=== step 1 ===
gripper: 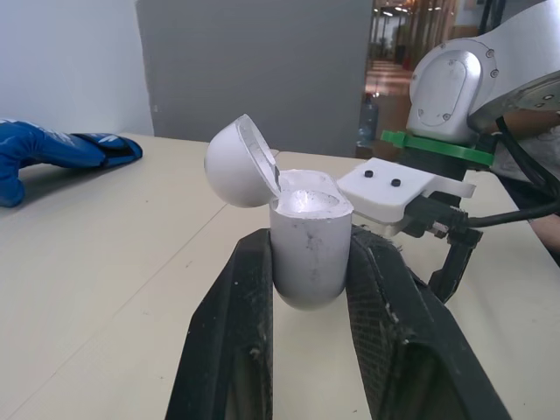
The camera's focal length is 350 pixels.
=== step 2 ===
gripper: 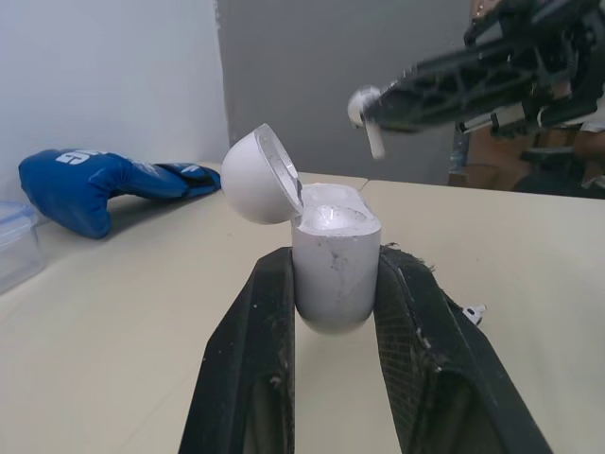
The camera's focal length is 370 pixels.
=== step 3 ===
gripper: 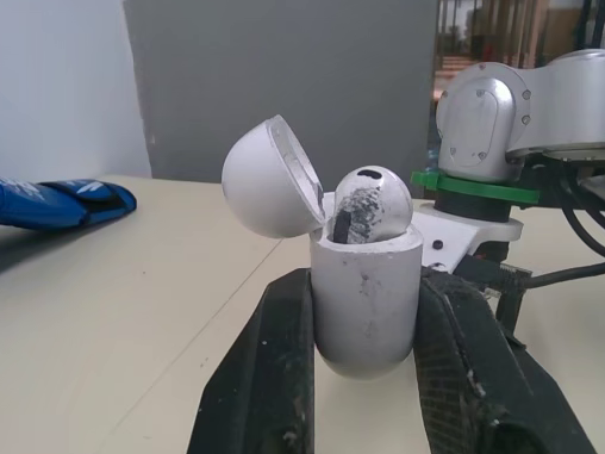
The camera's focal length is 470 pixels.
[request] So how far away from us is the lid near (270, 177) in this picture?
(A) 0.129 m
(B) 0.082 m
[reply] B
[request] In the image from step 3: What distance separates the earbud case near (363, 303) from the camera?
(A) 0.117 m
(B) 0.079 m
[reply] B
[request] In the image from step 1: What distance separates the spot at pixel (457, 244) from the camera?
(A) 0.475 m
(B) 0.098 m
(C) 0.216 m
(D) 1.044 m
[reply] C
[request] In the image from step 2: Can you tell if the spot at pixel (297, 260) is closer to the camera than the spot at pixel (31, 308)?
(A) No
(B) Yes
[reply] B
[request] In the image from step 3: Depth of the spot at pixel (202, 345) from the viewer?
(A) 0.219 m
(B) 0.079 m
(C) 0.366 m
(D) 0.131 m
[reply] C
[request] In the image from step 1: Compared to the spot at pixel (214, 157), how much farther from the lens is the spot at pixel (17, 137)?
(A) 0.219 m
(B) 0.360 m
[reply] B
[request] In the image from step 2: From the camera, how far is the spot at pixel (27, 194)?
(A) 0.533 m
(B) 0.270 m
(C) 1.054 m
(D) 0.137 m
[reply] A
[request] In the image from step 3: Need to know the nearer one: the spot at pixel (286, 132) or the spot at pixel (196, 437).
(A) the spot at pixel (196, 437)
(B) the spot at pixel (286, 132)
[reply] A
